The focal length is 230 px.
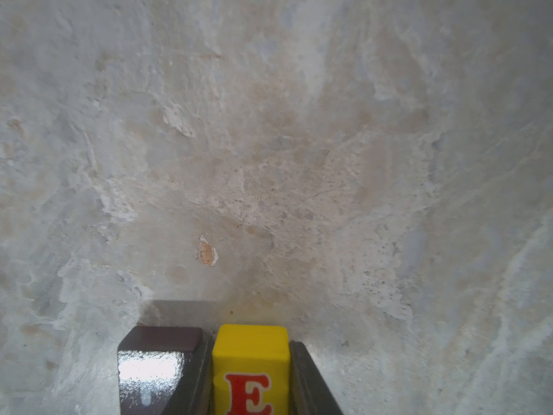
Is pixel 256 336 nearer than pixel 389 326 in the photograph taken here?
Yes

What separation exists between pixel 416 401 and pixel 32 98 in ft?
0.690

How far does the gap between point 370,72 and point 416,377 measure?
0.128 meters

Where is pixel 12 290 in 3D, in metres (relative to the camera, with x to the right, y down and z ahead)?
(-0.118, 0.034, 0.090)

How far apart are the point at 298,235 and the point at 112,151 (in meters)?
0.085

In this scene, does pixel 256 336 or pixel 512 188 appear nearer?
pixel 256 336

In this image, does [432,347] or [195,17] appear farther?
[432,347]

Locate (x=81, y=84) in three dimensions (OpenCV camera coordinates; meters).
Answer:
(-0.079, -0.047, 0.089)

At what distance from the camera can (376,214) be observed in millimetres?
106

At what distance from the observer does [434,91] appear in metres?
0.106

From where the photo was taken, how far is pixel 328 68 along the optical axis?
10.0 cm

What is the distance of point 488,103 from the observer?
109 millimetres

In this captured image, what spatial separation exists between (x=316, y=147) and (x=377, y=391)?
10.9cm

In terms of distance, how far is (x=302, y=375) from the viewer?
72mm

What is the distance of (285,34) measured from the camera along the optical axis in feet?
0.319

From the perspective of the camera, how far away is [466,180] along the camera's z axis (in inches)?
4.32

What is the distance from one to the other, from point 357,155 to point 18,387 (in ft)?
0.601

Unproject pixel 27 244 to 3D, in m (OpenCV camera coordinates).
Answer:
(-0.109, 0.015, 0.090)

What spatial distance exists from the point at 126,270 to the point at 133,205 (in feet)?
0.089

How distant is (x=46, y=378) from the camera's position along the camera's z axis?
3.69 inches

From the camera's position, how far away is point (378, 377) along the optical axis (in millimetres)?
111
